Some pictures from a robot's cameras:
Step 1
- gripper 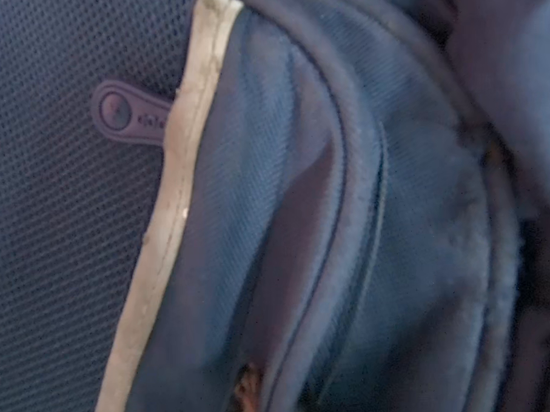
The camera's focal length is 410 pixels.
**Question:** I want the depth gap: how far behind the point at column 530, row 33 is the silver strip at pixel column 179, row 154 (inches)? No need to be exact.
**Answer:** 1 inch

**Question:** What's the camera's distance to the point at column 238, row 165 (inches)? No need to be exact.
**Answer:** 4 inches

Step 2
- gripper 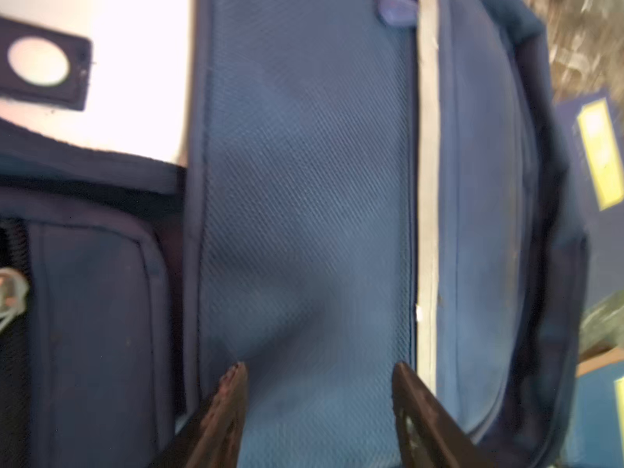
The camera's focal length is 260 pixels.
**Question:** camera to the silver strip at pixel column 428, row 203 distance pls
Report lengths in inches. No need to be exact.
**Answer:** 5 inches

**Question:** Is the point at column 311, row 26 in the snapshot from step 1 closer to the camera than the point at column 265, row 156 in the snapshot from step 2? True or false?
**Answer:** True

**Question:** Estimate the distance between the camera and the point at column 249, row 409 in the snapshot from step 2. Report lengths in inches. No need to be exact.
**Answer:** 4 inches

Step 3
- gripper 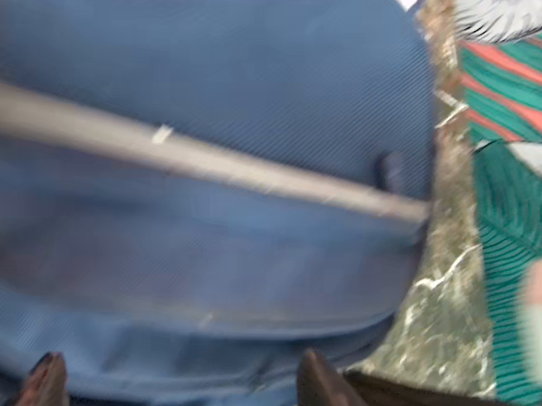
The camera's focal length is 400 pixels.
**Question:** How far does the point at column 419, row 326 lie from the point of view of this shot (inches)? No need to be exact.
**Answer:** 19 inches

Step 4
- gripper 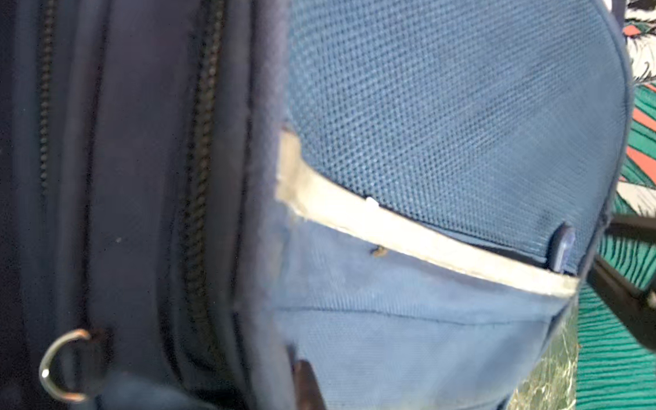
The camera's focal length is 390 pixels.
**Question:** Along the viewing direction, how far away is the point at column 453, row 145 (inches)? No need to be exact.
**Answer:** 4 inches

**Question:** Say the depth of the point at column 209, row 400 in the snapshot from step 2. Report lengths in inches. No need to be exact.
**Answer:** 3 inches

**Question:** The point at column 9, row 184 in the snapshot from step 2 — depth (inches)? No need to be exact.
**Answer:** 3 inches

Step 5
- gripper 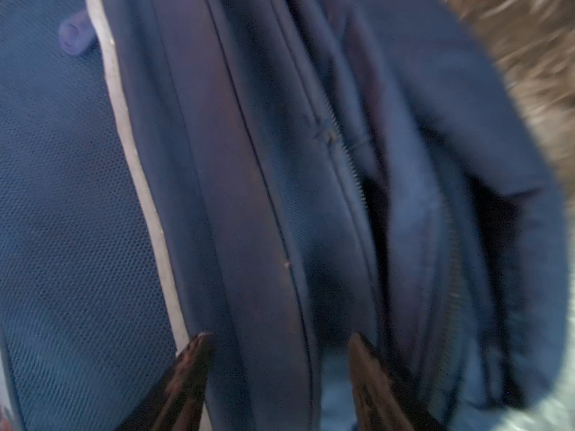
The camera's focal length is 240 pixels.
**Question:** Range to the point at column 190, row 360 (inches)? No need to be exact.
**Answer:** 3 inches

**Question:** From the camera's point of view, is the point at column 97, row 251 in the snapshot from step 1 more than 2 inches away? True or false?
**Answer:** True

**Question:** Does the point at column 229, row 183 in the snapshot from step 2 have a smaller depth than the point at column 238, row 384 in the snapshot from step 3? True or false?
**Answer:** True

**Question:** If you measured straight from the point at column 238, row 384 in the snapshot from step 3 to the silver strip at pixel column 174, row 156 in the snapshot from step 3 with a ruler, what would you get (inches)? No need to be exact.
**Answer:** 3 inches

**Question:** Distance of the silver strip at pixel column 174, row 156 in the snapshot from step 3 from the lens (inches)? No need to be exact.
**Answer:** 5 inches

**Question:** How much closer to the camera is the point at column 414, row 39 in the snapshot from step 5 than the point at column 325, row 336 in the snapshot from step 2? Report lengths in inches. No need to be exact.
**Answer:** 1 inch

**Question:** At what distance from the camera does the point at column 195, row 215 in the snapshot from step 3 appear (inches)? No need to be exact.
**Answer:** 6 inches

